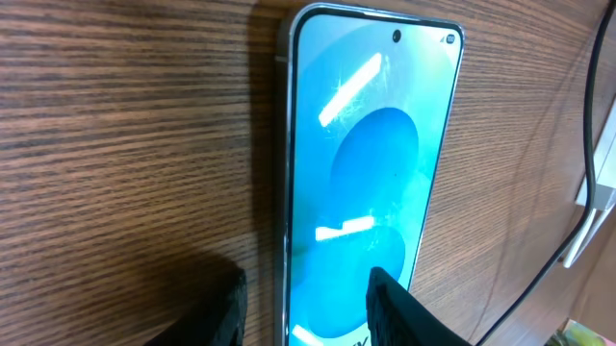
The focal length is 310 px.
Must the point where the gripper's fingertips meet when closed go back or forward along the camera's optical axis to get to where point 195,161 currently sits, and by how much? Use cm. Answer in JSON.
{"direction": "back", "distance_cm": 1.7}

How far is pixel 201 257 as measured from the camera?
0.287ft

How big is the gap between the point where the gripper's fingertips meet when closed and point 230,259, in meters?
0.024

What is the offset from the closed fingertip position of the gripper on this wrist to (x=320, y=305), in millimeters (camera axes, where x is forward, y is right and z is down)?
(16, 5, 13)

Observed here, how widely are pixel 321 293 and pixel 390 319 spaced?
0.042 m

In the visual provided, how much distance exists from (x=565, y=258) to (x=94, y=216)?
0.490m

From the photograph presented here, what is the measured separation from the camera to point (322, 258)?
10.3 centimetres

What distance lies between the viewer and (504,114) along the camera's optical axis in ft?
0.558

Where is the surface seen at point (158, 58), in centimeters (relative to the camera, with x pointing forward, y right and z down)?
(6.6, -3.2, -2.5)

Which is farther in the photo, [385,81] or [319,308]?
[319,308]

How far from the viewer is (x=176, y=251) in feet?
0.271

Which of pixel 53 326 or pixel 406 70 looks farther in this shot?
pixel 406 70

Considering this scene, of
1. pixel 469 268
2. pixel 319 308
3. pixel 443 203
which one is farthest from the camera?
pixel 469 268

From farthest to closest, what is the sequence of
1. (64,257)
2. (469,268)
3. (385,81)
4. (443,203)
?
(469,268), (443,203), (385,81), (64,257)

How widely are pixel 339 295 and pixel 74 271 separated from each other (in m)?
0.082

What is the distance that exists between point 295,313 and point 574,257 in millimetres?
438

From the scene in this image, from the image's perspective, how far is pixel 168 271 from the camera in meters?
0.083

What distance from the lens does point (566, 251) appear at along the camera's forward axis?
0.373m

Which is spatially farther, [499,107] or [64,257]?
[499,107]

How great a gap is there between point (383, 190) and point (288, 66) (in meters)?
0.057

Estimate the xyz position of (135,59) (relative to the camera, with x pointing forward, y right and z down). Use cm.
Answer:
(6.3, -3.6, -2.4)

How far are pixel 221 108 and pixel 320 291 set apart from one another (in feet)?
0.231

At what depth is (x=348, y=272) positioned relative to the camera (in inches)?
4.50

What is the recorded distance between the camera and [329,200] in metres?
0.095

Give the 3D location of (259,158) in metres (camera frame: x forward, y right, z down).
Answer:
(0.088, -0.014, -0.004)

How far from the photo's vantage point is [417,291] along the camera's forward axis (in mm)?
179

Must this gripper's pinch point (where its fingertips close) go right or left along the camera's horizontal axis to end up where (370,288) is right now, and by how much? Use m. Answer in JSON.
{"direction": "right", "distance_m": 0.019}
